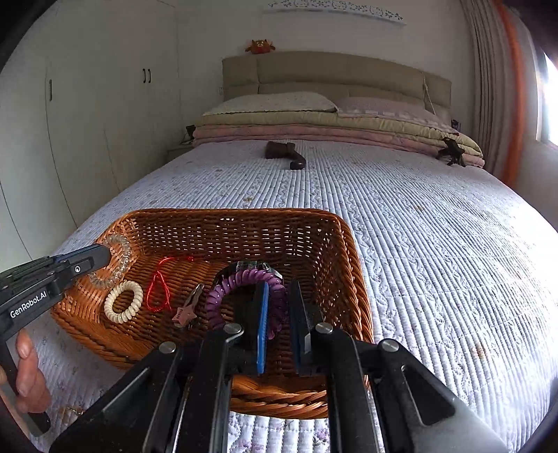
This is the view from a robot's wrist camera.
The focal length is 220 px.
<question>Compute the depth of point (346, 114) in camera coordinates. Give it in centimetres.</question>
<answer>90.7 centimetres</answer>
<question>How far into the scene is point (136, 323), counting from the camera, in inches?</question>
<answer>6.4 inches</answer>
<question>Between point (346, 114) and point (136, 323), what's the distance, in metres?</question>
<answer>1.108 metres</answer>
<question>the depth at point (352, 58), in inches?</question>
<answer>43.9 inches</answer>
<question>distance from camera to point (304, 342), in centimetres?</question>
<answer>6.9 centimetres</answer>
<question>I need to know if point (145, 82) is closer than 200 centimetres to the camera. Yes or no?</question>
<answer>yes</answer>
